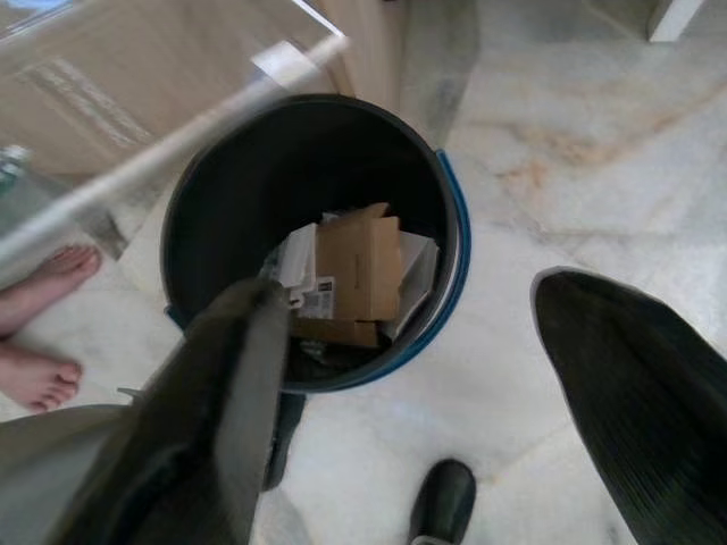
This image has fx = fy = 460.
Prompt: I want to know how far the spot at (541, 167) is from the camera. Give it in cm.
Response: Around 65.5 centimetres

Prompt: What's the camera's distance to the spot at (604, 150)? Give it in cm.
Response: Around 64.1 centimetres

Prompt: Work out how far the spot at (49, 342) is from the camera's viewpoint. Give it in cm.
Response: Around 78.4 centimetres

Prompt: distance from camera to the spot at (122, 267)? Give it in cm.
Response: Around 77.0 centimetres

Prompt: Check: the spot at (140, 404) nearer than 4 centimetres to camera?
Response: Nope

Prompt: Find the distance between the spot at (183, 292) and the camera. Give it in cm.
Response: Around 43.4 centimetres

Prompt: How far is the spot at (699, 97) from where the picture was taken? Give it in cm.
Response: Around 62.8 centimetres

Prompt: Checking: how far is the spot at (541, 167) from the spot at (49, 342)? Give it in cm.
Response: Around 85.2 centimetres

